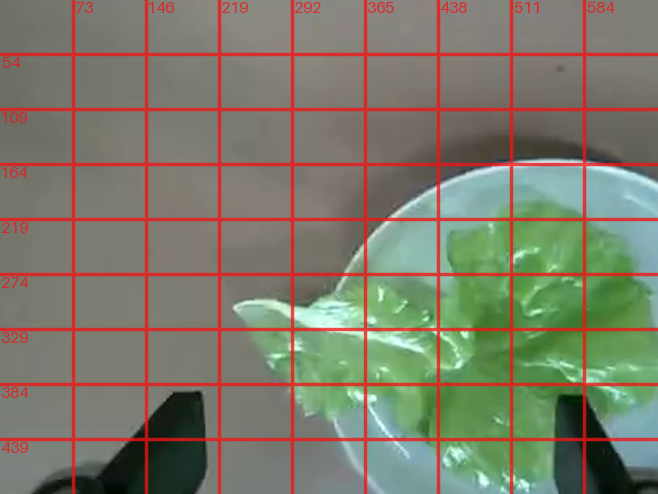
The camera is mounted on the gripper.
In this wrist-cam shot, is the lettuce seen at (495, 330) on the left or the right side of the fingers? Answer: right
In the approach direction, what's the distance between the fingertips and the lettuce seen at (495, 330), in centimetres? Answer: approx. 10.4 cm
